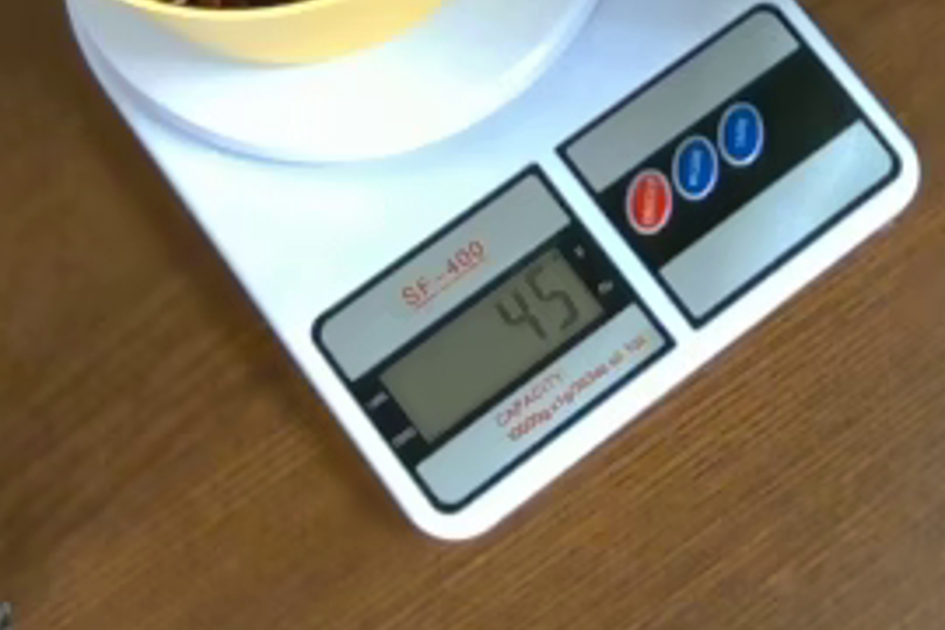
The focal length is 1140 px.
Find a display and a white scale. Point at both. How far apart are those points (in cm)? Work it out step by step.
Display: pixel (533, 313), depth ≈ 27.1 cm
White scale: pixel (519, 204), depth ≈ 27.6 cm
Difference across the image ≈ 2.6 cm
Depth difference = 27.6 - 27.1 = 0.5 cm
Straight-line distance = √(difference across the image² + depth difference²) = √(2.6² + 0.5²) = 2.6 cm
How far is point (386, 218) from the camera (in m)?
0.27
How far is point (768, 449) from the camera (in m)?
0.28
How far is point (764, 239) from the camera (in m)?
0.28
